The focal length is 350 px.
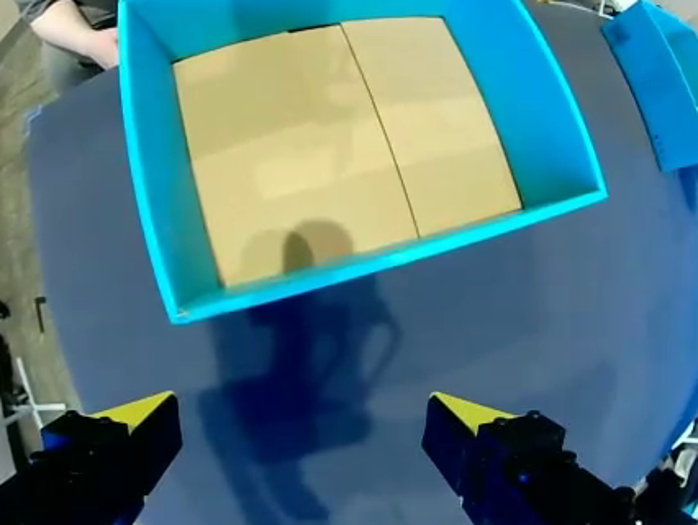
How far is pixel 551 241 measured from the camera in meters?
0.395

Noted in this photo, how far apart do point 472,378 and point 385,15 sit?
17.84 inches

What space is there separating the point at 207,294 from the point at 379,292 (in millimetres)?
174

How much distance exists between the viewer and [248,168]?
0.340 metres

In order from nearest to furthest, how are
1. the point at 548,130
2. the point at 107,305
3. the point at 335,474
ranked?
the point at 548,130 < the point at 107,305 < the point at 335,474

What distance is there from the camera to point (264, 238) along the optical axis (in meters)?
0.343

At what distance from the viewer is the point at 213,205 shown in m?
0.335

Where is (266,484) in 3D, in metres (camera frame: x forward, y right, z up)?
(0.345, -0.091, -0.266)

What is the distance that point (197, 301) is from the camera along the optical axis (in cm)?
23.4

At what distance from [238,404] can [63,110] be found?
1.453 ft

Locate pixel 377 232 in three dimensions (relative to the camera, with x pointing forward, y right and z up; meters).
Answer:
(0.358, 0.030, 0.031)

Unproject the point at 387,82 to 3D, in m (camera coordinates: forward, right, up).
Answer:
(0.362, 0.049, 0.206)

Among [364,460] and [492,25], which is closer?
[492,25]

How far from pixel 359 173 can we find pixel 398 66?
0.148 metres

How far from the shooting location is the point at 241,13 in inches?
11.29

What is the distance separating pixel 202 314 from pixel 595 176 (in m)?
0.343

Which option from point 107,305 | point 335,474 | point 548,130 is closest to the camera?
point 548,130

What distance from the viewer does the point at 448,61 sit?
0.373 m

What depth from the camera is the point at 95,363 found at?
1.041 ft

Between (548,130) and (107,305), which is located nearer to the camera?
(548,130)

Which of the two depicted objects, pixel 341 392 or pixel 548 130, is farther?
pixel 341 392

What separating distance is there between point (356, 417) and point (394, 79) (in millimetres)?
386

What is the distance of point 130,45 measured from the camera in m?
0.202
